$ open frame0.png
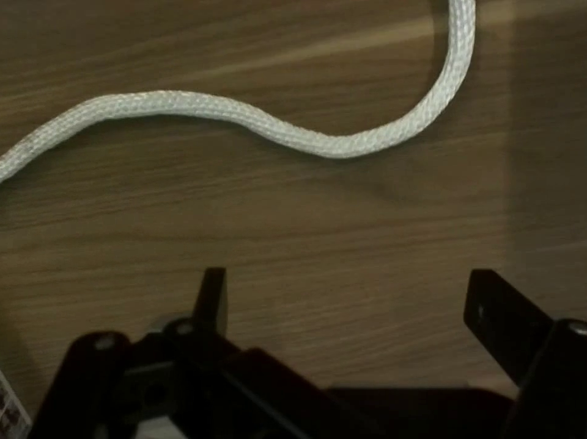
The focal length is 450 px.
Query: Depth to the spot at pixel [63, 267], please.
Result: About 30.6 cm.
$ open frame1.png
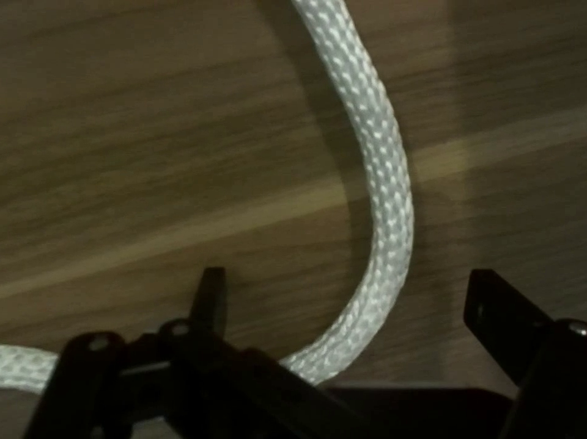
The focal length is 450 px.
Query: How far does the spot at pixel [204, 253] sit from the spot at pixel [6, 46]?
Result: About 8.8 cm.
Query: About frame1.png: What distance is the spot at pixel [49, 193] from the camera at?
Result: About 14.0 cm.
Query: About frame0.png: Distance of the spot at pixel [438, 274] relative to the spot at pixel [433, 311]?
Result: About 3.0 cm.
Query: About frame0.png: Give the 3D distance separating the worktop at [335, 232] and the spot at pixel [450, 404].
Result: About 21.9 cm.
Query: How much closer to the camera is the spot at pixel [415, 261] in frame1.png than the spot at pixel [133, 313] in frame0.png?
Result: 15.2 cm.
